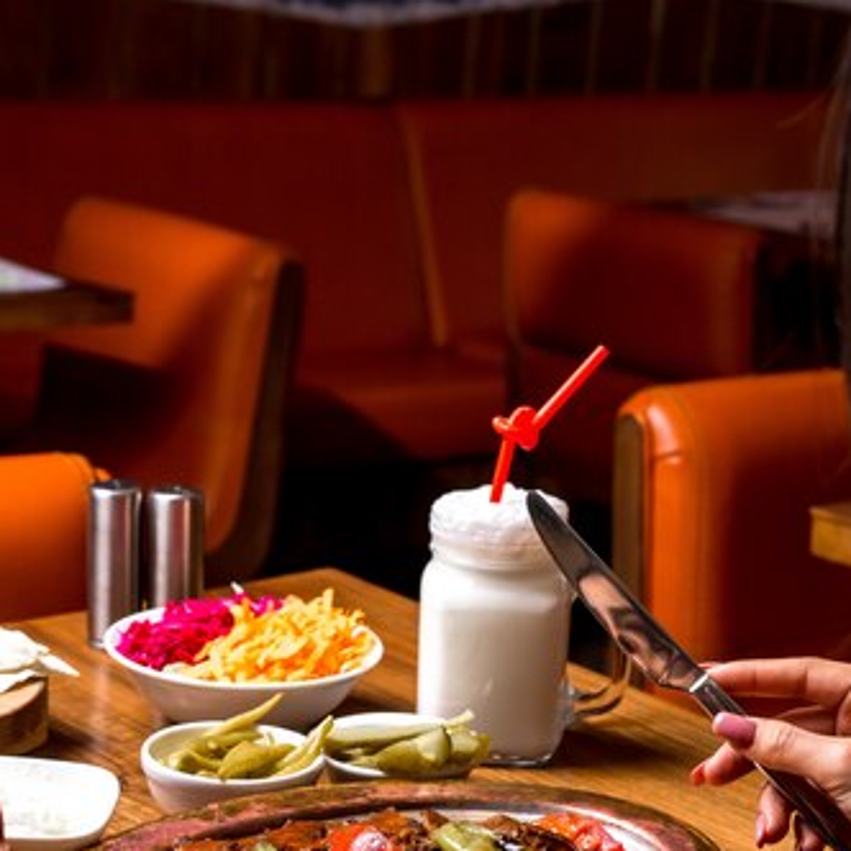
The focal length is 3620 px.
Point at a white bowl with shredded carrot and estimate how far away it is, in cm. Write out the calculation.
Pixel: (244, 654)
Edges: (108, 654), (380, 654)
Size in pixels = 380 − 108 = 272 px
Actual size ≈ 12.8 cm
Depth = focal length × actual size / size in pixels = 3620 × 12.8 / 272 = 170.4 cm
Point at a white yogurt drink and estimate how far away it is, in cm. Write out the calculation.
Pixel: (495, 624)
Edges: (475, 488), (516, 762)
Size in pixels = √((516 − 475)² + (762 − 488)²) = 277 px
Actual size ≈ 12.9 cm
Depth = focal length × actual size / size in pixels = 3620 × 12.9 / 277 = 168.6 cm
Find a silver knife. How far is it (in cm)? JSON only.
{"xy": [675, 665], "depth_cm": 154.6}
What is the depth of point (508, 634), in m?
1.678
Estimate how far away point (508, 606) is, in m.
1.677
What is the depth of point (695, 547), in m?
2.133
